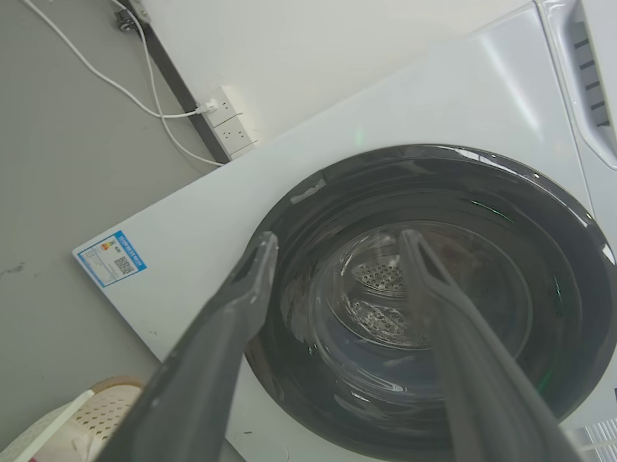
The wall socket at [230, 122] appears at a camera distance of one hundred seven centimetres.
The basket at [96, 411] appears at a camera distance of forty-seven centimetres.
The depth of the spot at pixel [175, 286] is fifty-three centimetres.
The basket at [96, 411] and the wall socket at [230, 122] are eighty-six centimetres apart.
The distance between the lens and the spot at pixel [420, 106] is thirty-four centimetres.
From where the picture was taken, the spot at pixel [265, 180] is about forty-two centimetres away.
